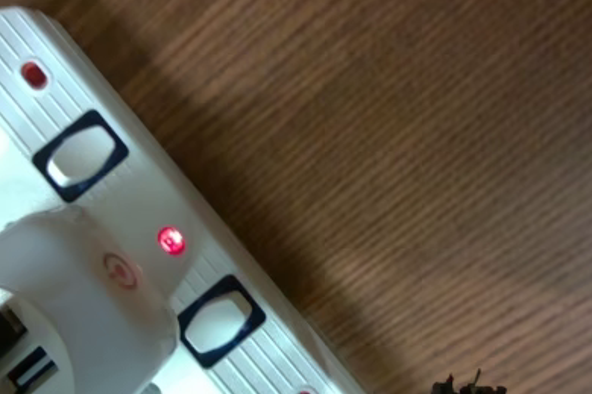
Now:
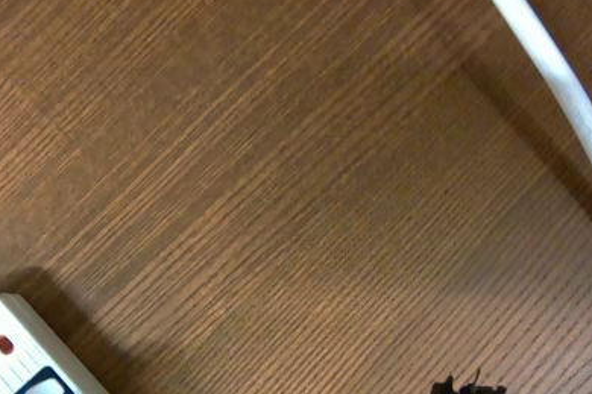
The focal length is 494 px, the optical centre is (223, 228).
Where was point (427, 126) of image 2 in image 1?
out of view
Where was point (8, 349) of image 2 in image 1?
[39, 82]
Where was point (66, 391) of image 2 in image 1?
[117, 145]
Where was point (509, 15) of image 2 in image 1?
out of view
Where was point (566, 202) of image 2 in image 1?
out of view
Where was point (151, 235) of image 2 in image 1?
out of view
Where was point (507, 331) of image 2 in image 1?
out of view
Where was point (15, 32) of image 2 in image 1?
out of view
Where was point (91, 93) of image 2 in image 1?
out of view
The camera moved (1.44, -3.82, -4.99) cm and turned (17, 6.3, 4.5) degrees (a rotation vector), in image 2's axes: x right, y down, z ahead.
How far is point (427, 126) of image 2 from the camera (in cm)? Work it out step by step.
Match in image 1: out of view, so can't triangulate
Depth by eye ≈ 18.7 cm
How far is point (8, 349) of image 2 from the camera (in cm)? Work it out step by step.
Match in image 1: (39, 82)
Lens distortion: small
With the camera's turn undone = (39, 82) rotated by (-17, -6.3, -4.5) degrees = (-23, 246)
Shift in y = 246 - 349 = -103 px
Pixels from centre = 246 - 228 = 18 px
Depth = (focal length · move down - pixels from centre · move ahead) / shift = (494 · (-3.82) - 18 · (-4.99)) / (-103) = (-1887.08 - (-89.82)) / (-103) = -1797.26 / (-103) = 17.4 cm
